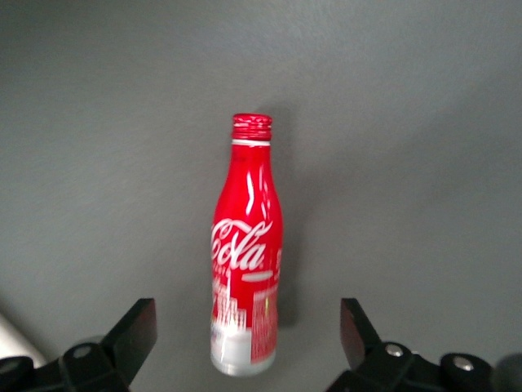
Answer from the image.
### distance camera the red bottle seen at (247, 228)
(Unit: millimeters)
205 mm

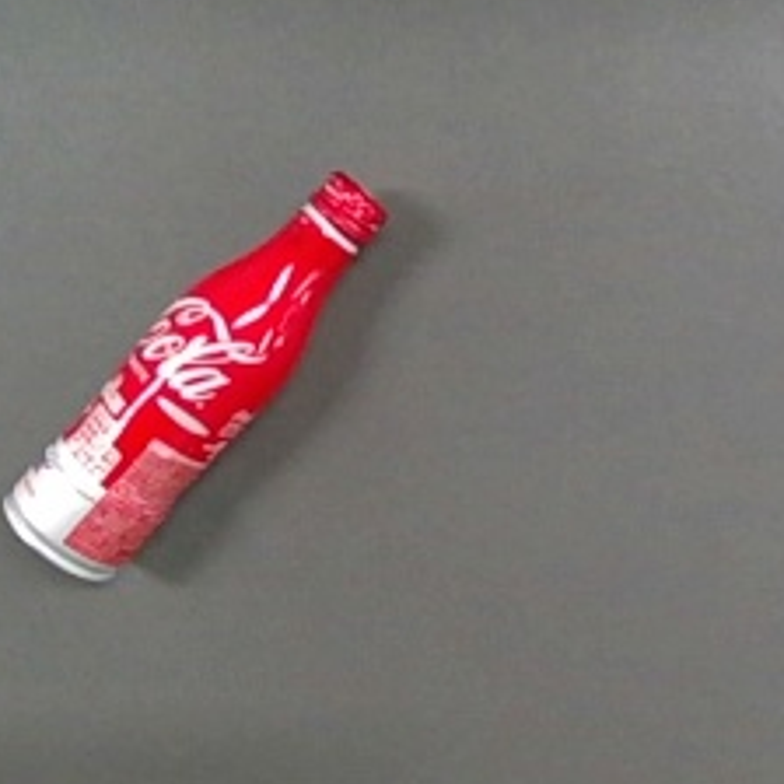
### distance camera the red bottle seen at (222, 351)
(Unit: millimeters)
510 mm

